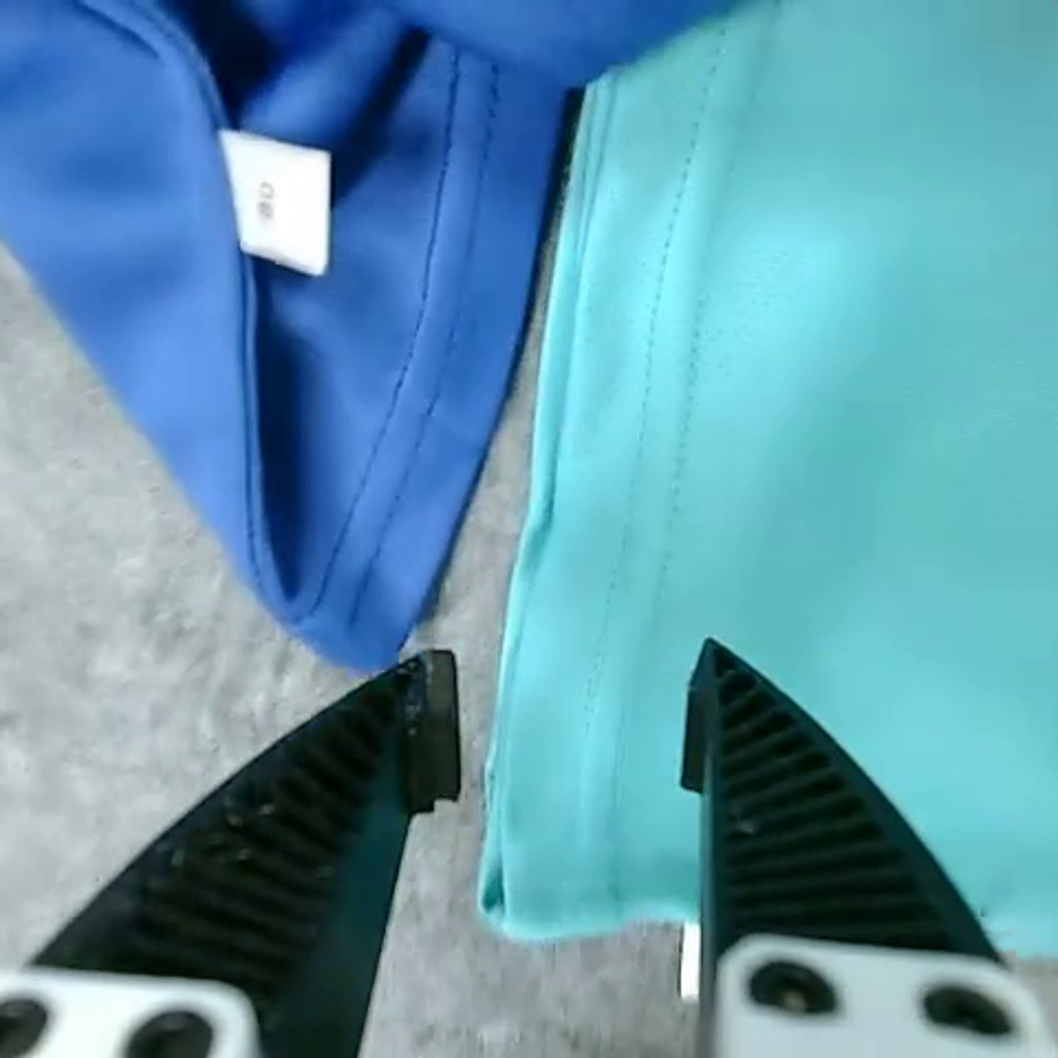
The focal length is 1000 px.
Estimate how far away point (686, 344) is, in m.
0.15
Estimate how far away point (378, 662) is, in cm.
16.0
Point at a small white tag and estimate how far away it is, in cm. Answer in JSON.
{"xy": [276, 201], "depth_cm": 12.6}
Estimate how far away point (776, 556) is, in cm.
16.0
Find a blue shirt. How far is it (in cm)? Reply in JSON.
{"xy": [325, 395], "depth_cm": 14.9}
